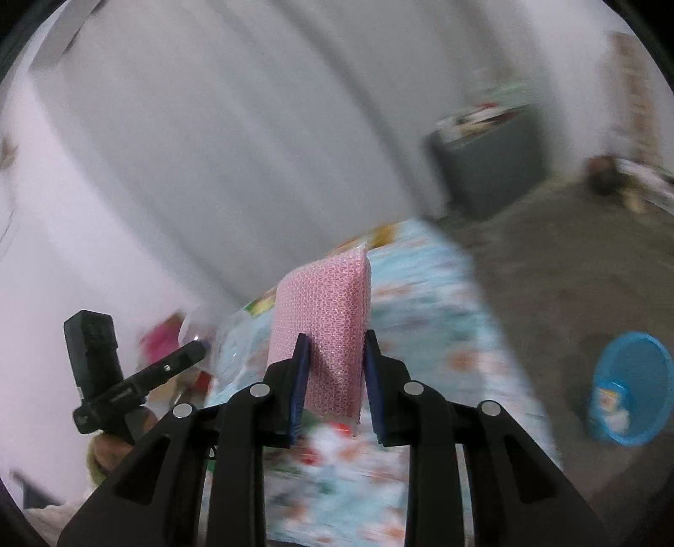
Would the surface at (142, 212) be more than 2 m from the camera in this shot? no
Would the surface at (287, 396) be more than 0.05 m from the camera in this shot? yes
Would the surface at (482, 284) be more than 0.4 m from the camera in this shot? yes
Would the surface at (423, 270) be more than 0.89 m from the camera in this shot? no
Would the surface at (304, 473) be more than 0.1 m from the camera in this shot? yes
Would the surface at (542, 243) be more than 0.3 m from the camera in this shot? yes
